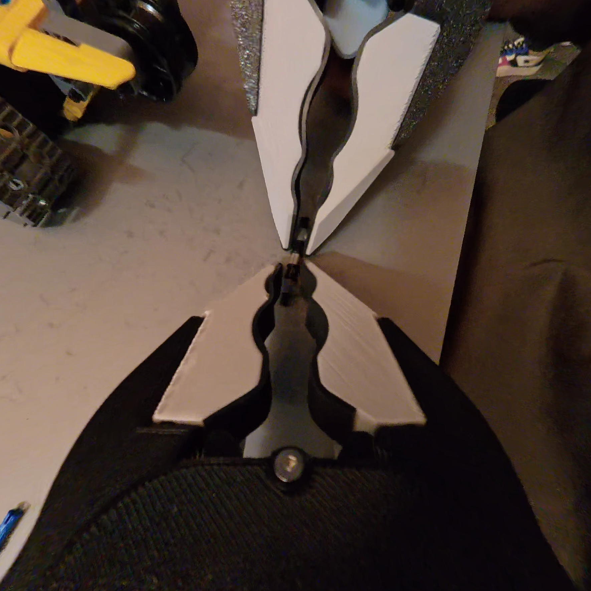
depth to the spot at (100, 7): 4.0 inches
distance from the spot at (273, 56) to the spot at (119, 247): 4.7 inches
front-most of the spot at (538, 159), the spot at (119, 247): The spot at (119, 247)
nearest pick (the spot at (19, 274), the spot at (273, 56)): The spot at (273, 56)
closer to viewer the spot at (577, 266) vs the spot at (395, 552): The spot at (395, 552)
